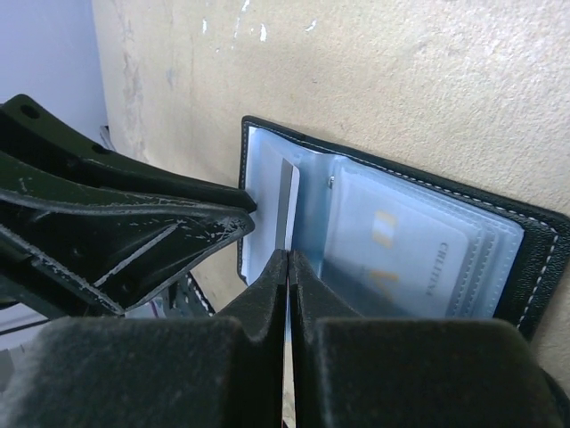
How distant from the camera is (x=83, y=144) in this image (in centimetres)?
17.0

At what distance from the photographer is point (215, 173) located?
249 millimetres

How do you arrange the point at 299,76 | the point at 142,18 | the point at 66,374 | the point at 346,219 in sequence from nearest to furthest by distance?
the point at 66,374
the point at 346,219
the point at 299,76
the point at 142,18

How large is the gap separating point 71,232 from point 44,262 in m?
0.016

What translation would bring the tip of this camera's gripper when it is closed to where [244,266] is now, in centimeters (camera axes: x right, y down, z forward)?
(-2.7, 1.3, 6.4)

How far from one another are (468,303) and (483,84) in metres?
0.060

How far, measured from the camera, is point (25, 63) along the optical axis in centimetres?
51.4

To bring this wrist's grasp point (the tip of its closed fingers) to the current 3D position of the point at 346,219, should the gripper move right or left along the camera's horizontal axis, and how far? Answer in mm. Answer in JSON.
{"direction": "right", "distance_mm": 22}

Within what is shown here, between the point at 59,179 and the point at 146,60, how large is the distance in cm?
23.4

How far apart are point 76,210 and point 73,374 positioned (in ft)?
0.424

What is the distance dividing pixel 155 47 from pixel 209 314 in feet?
0.796

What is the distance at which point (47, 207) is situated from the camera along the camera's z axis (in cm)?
13.5

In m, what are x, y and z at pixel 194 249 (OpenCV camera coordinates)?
(-0.048, 0.015, 0.175)

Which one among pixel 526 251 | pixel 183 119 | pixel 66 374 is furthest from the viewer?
pixel 183 119

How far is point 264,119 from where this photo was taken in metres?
0.181

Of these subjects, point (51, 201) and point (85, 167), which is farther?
point (85, 167)

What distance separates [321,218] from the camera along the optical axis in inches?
5.70

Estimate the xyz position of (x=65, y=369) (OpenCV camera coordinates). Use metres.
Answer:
(-0.020, 0.014, 0.031)

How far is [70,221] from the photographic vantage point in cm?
15.2

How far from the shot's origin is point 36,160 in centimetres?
16.1

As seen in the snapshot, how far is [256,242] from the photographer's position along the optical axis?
0.190 metres

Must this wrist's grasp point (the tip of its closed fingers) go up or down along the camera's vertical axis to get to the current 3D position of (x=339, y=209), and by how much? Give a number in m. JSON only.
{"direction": "up", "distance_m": 0.019}

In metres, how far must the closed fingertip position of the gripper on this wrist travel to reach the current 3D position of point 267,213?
0.032

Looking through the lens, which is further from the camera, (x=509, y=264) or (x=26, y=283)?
(x=26, y=283)

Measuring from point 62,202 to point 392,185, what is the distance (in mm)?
126

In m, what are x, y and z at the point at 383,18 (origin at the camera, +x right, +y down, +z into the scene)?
(0.030, -0.064, 0.111)
